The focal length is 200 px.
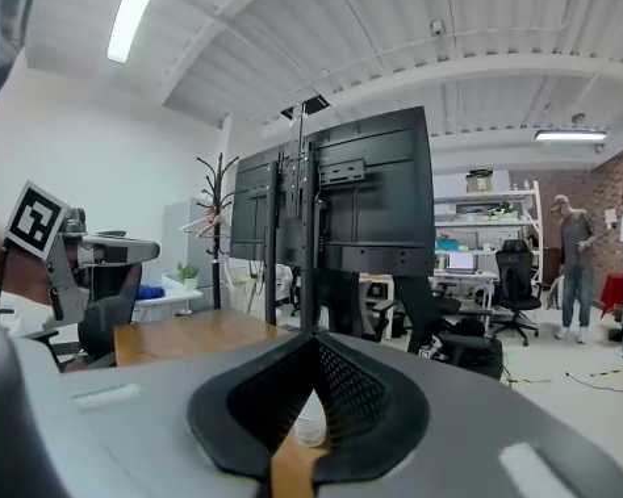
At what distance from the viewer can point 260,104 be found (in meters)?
2.12

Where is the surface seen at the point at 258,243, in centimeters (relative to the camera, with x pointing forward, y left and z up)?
(104.3, 28.7, 2.7)

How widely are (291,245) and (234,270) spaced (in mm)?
1654

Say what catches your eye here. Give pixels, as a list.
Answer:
- cup [312, 418]

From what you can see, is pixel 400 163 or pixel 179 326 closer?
pixel 400 163

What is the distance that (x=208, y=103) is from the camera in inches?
78.09

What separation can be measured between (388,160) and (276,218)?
52.9 centimetres

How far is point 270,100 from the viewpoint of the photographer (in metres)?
2.04

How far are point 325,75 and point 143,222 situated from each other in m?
2.38

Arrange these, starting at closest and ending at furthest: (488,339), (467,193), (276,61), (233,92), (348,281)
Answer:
(488,339) → (348,281) → (276,61) → (233,92) → (467,193)

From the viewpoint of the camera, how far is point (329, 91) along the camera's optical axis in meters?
1.88

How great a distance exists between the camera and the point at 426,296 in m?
1.20

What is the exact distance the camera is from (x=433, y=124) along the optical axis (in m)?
2.23

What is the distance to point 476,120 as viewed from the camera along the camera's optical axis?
6.225 feet

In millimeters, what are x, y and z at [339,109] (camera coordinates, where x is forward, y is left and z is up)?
(1955, -315, 1605)

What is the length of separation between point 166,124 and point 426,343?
3.16 m

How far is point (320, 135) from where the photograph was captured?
2.872 feet

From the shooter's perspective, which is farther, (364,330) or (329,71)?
(329,71)
